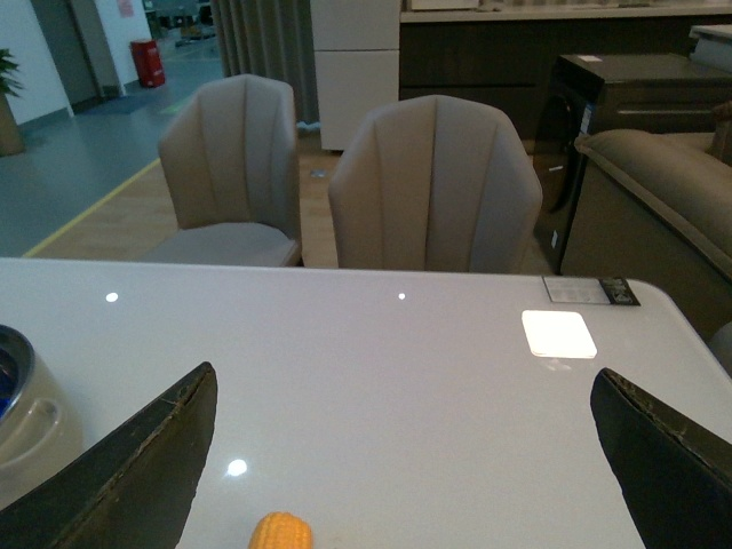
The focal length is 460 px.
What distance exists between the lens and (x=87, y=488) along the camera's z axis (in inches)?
2.53

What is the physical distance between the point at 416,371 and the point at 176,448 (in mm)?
540

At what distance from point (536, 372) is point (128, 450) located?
59.8 cm

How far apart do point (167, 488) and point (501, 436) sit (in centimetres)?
49.4

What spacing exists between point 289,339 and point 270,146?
0.682 m

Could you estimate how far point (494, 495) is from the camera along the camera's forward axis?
1.490 ft

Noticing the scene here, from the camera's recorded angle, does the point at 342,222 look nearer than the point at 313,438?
No

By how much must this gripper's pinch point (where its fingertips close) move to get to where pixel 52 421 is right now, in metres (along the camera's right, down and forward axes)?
(-0.285, 0.103, 0.298)

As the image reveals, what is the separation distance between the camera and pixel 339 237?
3.214ft

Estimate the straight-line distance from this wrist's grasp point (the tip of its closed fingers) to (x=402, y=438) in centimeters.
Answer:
44.2

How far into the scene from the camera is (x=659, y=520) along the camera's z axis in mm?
80

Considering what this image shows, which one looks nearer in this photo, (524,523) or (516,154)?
(524,523)

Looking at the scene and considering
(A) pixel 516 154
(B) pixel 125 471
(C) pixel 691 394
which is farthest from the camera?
(A) pixel 516 154

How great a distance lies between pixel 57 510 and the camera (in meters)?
0.061

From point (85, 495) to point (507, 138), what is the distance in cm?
100.0

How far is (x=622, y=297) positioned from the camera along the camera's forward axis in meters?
0.739

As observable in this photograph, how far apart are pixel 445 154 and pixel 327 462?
0.722 meters

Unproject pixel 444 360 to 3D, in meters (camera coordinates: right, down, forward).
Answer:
(0.106, 0.110, 0.620)

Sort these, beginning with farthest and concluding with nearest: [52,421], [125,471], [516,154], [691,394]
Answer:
[516,154], [691,394], [52,421], [125,471]

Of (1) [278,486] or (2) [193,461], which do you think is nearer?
(2) [193,461]

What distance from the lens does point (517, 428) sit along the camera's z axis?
1.717ft

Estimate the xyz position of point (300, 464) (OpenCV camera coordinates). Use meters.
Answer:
(-0.070, 0.197, 0.484)

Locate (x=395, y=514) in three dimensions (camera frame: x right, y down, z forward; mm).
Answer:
(28, 226, 438)

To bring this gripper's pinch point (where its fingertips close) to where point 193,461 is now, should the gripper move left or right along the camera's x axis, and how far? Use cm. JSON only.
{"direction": "left", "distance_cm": 4.1}

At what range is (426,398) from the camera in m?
0.563

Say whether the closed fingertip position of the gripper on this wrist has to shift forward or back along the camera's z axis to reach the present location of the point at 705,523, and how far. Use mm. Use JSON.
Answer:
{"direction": "back", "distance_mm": 29}

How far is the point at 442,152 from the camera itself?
3.261 ft
